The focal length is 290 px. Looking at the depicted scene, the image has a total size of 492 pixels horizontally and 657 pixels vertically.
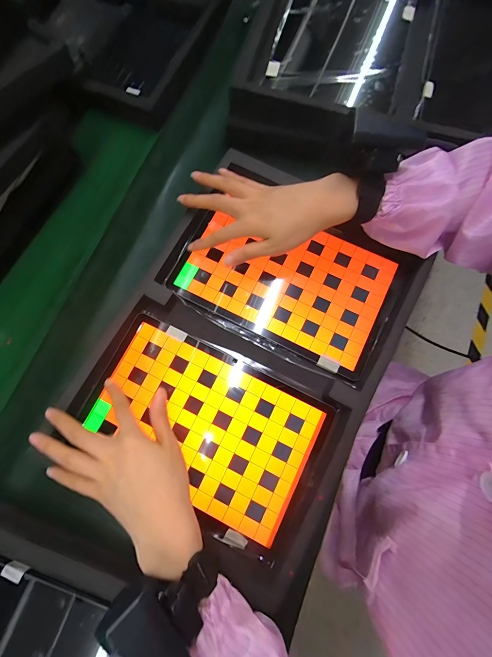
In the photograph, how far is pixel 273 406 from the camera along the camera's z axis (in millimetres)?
325

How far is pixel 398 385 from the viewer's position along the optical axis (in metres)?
0.491

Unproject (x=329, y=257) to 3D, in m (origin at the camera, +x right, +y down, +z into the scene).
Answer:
(0.104, -0.089, 0.368)

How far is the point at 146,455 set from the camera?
0.856 feet

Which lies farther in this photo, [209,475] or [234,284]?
[234,284]

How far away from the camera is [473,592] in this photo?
0.176m

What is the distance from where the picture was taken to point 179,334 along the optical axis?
34.1cm

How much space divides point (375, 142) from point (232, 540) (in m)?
0.400

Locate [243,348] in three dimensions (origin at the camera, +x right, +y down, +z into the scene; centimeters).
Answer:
(-0.3, 2.4, 34.4)

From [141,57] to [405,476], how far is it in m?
0.725

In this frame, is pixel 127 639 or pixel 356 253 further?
pixel 356 253

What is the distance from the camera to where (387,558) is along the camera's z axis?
23.6 cm

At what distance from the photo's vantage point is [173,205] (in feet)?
1.259

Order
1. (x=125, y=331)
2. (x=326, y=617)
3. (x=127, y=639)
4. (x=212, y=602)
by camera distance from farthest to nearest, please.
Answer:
(x=326, y=617)
(x=125, y=331)
(x=212, y=602)
(x=127, y=639)

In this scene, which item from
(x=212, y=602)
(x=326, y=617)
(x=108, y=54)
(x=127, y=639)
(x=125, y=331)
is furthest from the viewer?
(x=326, y=617)

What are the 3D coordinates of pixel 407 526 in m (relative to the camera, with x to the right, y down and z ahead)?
(0.128, 0.157, 0.232)

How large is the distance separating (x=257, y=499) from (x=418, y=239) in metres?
0.323

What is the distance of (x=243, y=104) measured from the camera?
0.372 metres

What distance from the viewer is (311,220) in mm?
303

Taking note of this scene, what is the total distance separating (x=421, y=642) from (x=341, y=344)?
0.783 ft

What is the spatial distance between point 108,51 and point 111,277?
437mm

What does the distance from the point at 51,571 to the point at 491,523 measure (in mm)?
375

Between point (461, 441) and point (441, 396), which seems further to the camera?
point (441, 396)
